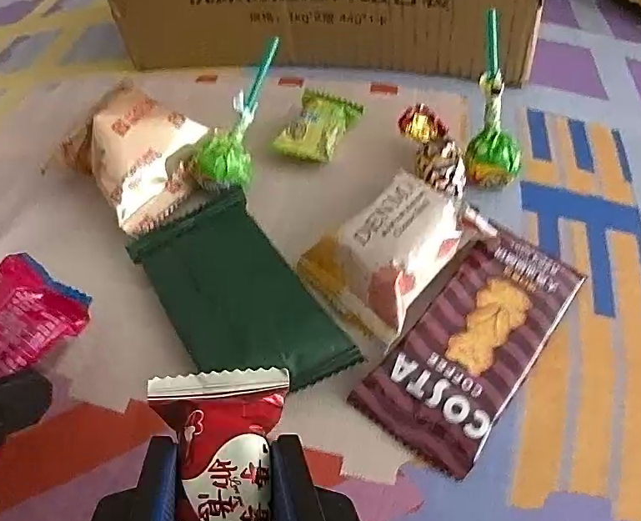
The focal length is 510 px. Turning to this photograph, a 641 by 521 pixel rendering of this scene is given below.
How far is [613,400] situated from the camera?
0.15 metres

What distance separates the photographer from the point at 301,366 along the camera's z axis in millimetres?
161

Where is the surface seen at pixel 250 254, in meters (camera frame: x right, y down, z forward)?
(-0.026, -0.002, 0.187)

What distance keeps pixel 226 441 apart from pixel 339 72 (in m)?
0.22

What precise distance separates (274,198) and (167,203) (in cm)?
4.5

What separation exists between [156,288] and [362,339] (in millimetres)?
77

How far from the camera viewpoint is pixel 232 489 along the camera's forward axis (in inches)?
3.96

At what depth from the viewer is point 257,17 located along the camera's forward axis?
24.6 cm

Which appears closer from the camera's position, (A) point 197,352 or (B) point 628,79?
(A) point 197,352

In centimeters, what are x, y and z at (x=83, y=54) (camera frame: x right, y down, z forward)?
(-16.1, -15.3, 31.9)

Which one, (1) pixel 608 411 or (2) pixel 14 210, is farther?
(2) pixel 14 210

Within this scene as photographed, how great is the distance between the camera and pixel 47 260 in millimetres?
205

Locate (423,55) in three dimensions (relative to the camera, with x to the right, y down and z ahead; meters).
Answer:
(0.057, -0.106, 0.250)

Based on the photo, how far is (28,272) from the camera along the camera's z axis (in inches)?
5.49

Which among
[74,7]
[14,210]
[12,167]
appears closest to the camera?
[14,210]

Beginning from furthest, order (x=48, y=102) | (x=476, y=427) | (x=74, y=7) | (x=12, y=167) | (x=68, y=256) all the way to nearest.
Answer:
1. (x=74, y=7)
2. (x=48, y=102)
3. (x=12, y=167)
4. (x=68, y=256)
5. (x=476, y=427)

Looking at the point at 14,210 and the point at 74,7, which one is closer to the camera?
the point at 14,210

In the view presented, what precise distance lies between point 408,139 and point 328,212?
2.28 inches

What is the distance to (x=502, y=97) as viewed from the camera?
0.818 ft

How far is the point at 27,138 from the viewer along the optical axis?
0.868 feet

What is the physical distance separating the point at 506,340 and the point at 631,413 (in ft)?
0.18

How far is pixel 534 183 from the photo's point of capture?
8.41 inches

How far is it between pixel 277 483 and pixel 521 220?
153 mm
